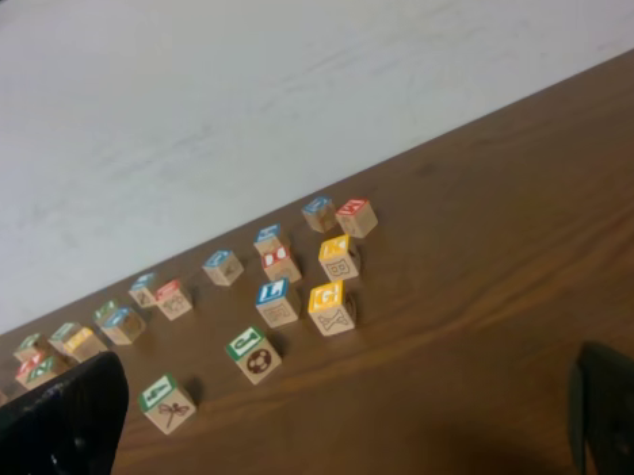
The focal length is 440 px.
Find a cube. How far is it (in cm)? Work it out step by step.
Pixel: (165, 402)
Opposite edges: (150, 386), (180, 422)
Span in pixels = sqrt((180 - 150)^2 + (422 - 386)^2) = 47 px
True span ≈ 3.9 cm
Depth = focal length * true span / span in pixels = 440 * 3.9 / 47 = 36.5 cm
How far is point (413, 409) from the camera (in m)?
0.28
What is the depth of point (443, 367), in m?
0.30
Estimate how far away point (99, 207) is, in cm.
61.4
